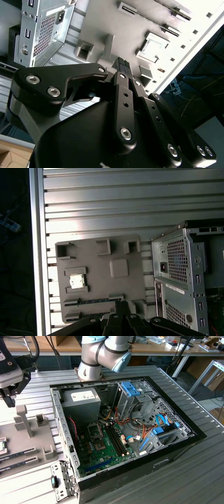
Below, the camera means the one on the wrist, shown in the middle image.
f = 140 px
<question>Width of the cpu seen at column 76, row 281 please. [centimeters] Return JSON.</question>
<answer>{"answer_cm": 3.6}</answer>
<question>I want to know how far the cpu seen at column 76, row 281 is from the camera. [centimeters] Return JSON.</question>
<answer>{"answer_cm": 34.0}</answer>
